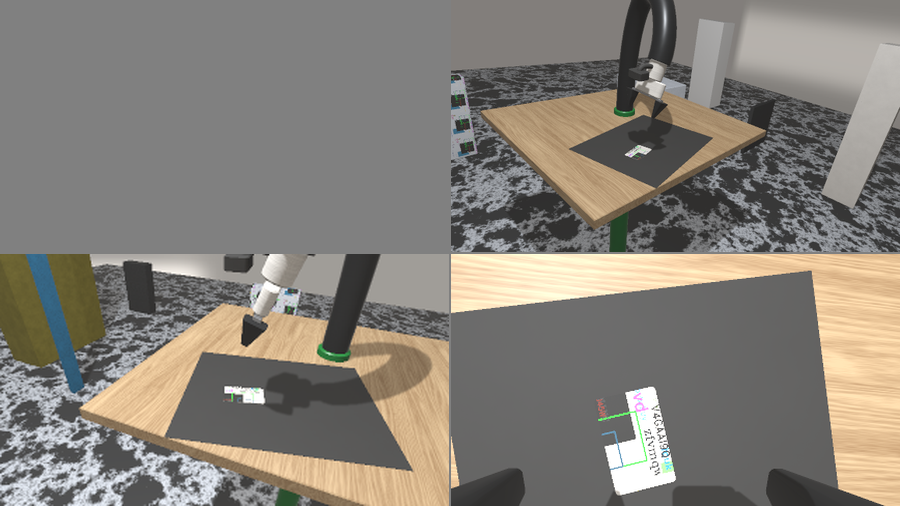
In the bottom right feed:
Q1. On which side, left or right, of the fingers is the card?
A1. left

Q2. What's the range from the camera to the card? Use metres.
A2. approximately 0.250 m

